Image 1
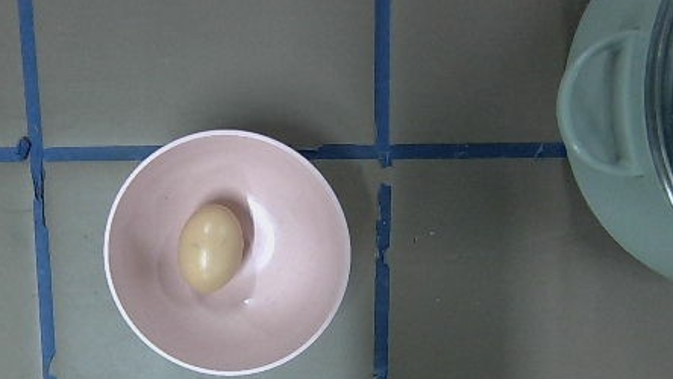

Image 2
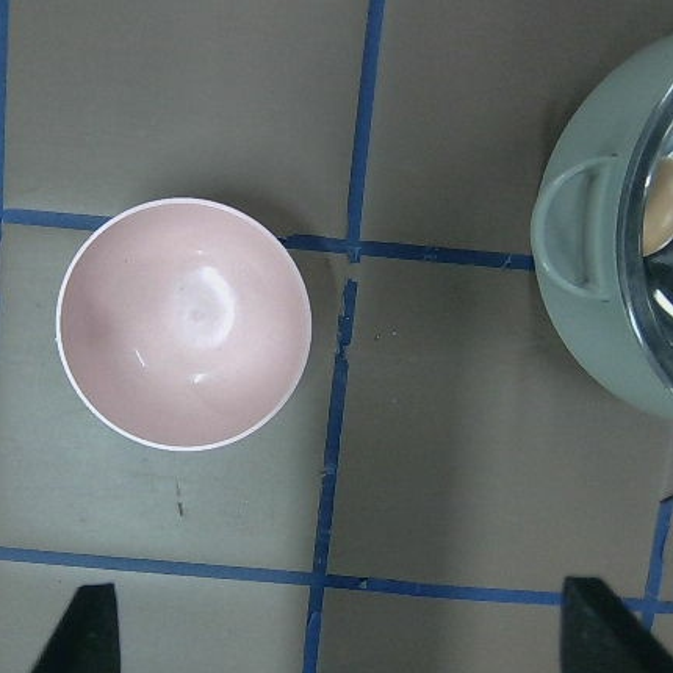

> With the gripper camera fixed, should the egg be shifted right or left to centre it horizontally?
Left.
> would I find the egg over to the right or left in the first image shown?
Left.
